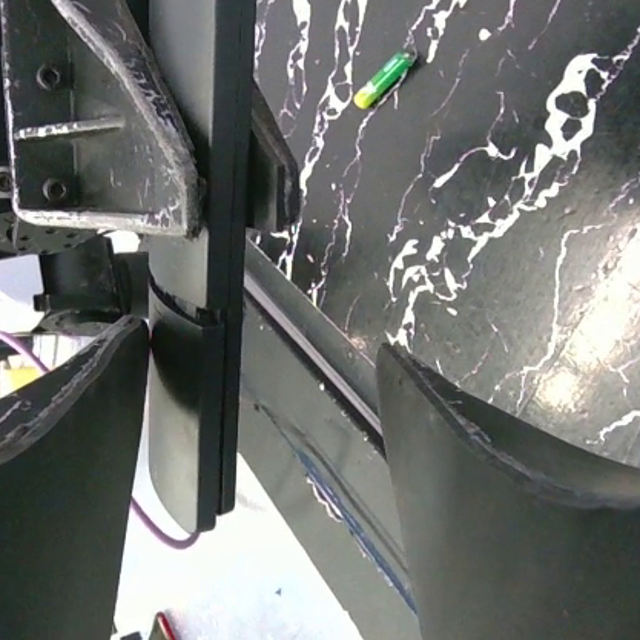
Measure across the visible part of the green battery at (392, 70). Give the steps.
Real size ≈ 4.4 cm
Opposite edges: (357, 106), (413, 50)
Size in the image = √((413 - 357)² + (106 - 50)²) = 79 px
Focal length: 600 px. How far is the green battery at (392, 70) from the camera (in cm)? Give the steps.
Depth = focal length × real size / size in the image = 600 × 4.4 / 79 = 33.4 cm
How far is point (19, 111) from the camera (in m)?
0.159
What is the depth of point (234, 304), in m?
0.128
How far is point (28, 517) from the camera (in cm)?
7.4
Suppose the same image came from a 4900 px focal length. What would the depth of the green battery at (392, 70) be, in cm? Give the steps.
Depth = focal length × real size / size in the image = 4900 × 4.4 / 79 = 272.9 cm
